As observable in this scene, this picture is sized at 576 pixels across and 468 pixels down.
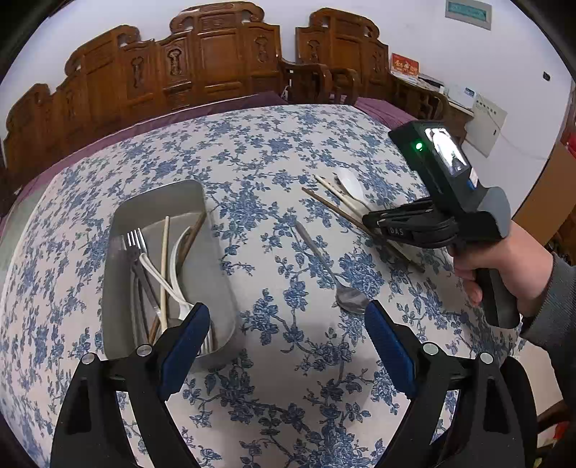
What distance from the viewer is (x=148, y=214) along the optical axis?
25.5cm

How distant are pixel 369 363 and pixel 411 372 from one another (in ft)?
0.44

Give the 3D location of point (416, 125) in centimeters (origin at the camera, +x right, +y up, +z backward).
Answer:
(10.0, 9.3, -13.3)

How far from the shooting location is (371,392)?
0.16 meters

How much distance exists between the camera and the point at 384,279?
23.6 centimetres

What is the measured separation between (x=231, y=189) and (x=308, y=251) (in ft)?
0.51

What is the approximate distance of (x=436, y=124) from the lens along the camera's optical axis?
14.8 cm

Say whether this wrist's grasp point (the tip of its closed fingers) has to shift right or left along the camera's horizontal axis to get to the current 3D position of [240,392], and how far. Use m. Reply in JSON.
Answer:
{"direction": "left", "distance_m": 0.041}

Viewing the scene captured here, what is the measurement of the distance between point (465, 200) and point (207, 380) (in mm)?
260

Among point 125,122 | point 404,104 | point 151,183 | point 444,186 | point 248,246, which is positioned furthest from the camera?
point 404,104

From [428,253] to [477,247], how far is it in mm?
148

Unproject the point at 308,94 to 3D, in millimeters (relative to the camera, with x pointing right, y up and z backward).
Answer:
(88, 636, -775)

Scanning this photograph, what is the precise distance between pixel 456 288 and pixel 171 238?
0.38 meters

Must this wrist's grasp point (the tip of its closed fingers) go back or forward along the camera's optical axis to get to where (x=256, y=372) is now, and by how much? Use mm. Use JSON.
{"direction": "forward", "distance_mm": 41}

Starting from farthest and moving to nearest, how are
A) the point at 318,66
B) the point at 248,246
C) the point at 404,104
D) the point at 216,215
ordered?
the point at 404,104
the point at 318,66
the point at 216,215
the point at 248,246

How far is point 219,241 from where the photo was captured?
26.0cm

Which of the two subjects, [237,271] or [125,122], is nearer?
[237,271]

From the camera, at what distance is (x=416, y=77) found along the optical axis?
1.13 m

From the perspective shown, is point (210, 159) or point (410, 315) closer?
point (410, 315)

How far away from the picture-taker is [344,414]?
0.15 meters

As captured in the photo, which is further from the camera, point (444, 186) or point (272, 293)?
point (272, 293)

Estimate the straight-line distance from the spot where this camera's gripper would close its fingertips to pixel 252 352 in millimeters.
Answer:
88

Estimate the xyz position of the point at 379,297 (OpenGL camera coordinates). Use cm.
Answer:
(10.0, -5.7, -22.2)

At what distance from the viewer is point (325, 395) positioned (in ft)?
0.53

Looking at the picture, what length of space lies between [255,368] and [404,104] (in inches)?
64.36

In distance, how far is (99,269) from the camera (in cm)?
21.9

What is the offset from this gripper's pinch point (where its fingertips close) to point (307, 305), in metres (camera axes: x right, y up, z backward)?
(0.020, -0.025, -0.085)
